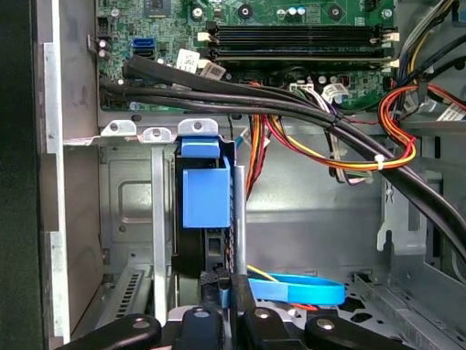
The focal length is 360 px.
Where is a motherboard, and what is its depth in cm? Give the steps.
Position in the image: (262, 0)
Endpoints: (97, 15), (393, 15)
Size in pixels = 393 - 97 = 296 px
True size ≈ 24.2 cm
Depth = focal length * true size / size in pixels = 360 * 24.2 / 296 = 29.4 cm
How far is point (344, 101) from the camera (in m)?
0.30
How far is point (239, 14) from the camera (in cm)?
29.3
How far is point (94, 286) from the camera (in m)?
0.27
